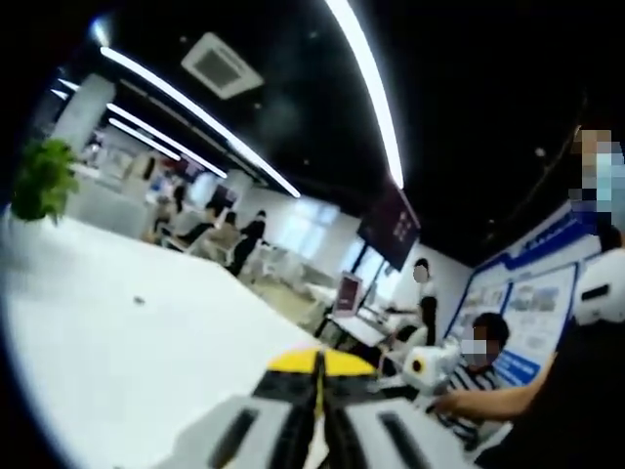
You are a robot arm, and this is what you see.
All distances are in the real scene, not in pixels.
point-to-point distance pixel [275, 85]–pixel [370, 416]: 3.15 meters
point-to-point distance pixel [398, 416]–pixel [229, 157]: 5.99 meters
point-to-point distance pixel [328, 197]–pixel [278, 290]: 2.68 meters
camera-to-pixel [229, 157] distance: 4.74 meters
